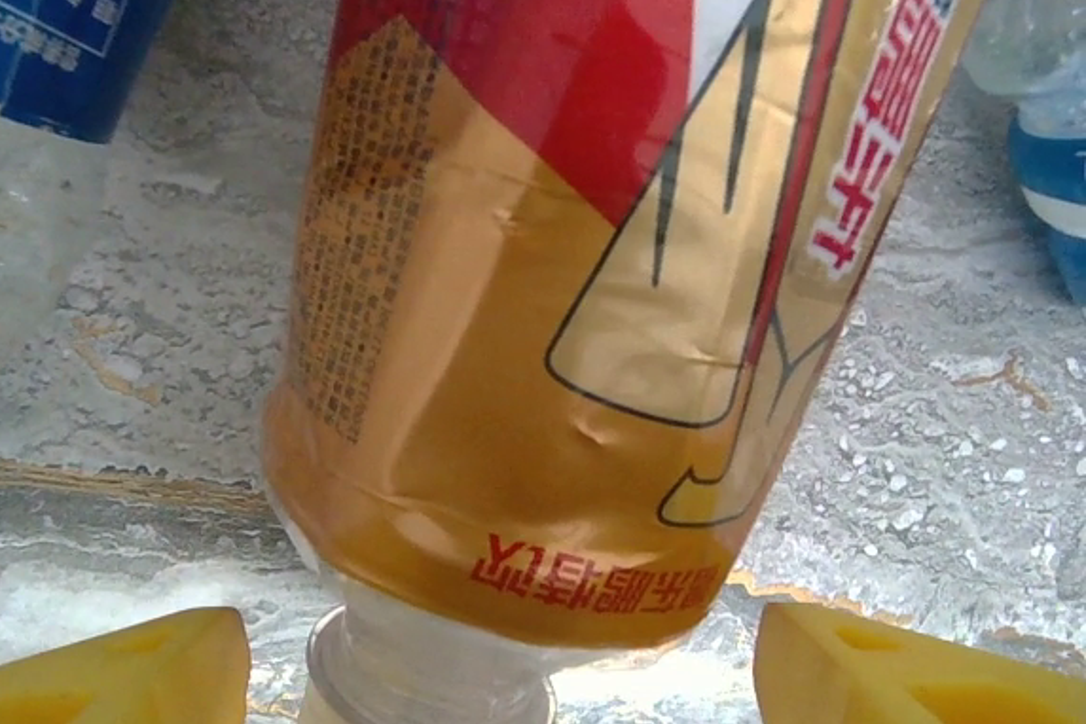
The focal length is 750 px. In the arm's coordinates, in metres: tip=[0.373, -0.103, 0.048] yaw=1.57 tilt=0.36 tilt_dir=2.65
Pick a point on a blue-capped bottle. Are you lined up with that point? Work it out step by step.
Blue-capped bottle: pixel (14, 18)
Spot straight below the gripper: (499, 648)
Error right in the image ~ -0.044 m
Error up in the image ~ 0.069 m
Image right, in the arm's axes = (cos(yaw), sin(yaw)) = (cos(1.57), sin(1.57)) = (0.001, 1.000)
Image up, in the arm's axes = (-sin(yaw), cos(yaw)) = (-1.000, 0.001)
Move = error right * image right + error up * image up = -0.044 * (0.001, 1.000) + 0.069 * (-1.000, 0.001) = (-0.069, -0.044) m
Goal = tip + move = (0.373, -0.103) + (-0.069, -0.044) = (0.304, -0.147) m
Length of the move = sqrt((-0.069)**2 + (-0.044)**2) = 0.082 m
Lined up (within 0.02 m)? 0.082 >= 0.02, so no
